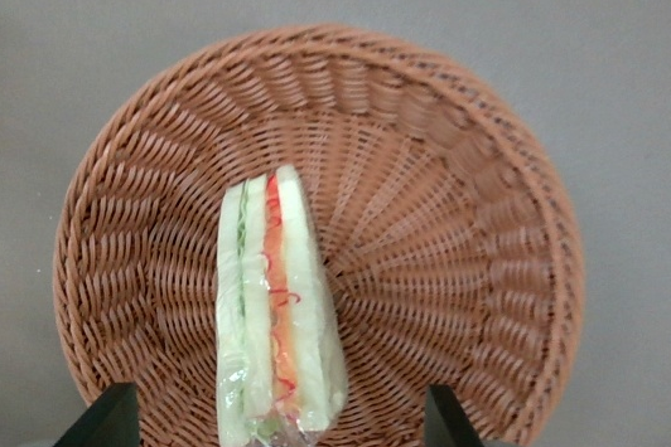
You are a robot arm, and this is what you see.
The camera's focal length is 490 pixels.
Sideways move to line up with the basket at (457,178), please. [m]
Answer: My estimate is 0.095 metres to the right.
How far ahead of the fingertips is the basket at (457,178), measured along the gripper's pointing direction? [m]
Answer: I'd say 0.142 metres.
Going by the picture from the wrist, should the gripper shift up or shift down to point at the basket at (457,178)?
Answer: Move the hand up.
